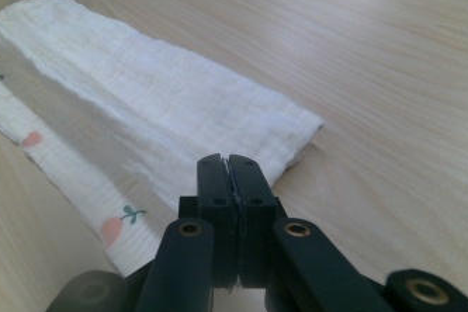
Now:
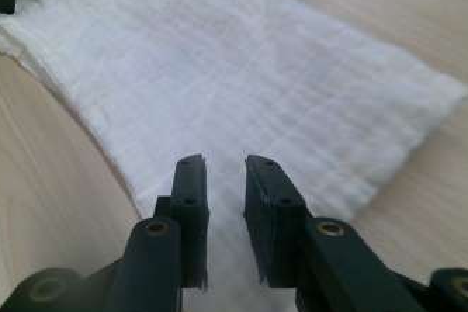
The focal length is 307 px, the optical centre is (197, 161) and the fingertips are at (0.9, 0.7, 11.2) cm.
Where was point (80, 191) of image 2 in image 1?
[32, 226]
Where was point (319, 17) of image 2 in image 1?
[222, 70]
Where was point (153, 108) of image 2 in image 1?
[97, 152]
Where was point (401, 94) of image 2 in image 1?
[278, 124]
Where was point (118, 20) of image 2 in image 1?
[71, 74]
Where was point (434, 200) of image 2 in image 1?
[301, 208]
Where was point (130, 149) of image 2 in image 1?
[77, 188]
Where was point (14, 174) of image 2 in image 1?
out of view
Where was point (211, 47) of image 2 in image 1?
[143, 95]
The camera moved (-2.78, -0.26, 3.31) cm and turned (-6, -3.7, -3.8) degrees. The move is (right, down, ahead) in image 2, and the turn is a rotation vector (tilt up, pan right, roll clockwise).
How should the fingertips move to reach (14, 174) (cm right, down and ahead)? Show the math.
In image 1: out of view, so can't triangulate
Depth ≈ 15.7 cm
Right of the camera = (x − centre x) × depth ÷ focal length = (14 − 197) × 15.7 ÷ 307 = -9.4 cm
Down from the camera = (y − centre y) × depth ÷ focal length = (174 − 161) × 15.7 ÷ 307 = 0.7 cm
Offset = (right, down, depth) − fingertips = (-9.4, 0.7, 15.7) − (0.9, 0.7, 11.2) = (-10.3, 0.0, 4.5) cm
Between the fingers? no
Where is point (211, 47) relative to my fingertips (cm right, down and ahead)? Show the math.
In image 1: (143, 95)
Lens distortion: small
Corrected for the turn = (143, 95) rotated by (6, 3.7, 3.8) degrees = (168, 58)
Disparity in x = 168 − 211 = -43 px
Pixels from centre = 168 − 197 = -29 px
Depth = (focal length × move right − pixels from centre × move ahead) ÷ disparity = (307 × (-2.78) − (-29) × 3.31) ÷ (-43) = (-853.46 − (-95.99)) ÷ (-43) = -757.47 ÷ (-43) = 17.6 cm
Right of the camera = (x − centre x) × depth ÷ focal length = (211 − 197) × 17.6 ÷ 307 = 0.8 cm
Down from the camera = (y − centre y) × depth ÷ focal length = (47 − 161) × 17.6 ÷ 307 = -6.5 cm
Offset = (right, down, depth) − fingertips = (0.8, -6.5, 17.6) − (0.9, 0.7, 11.2) = (-0.1, -7.2, 6.4) cm
Between the fingers? no
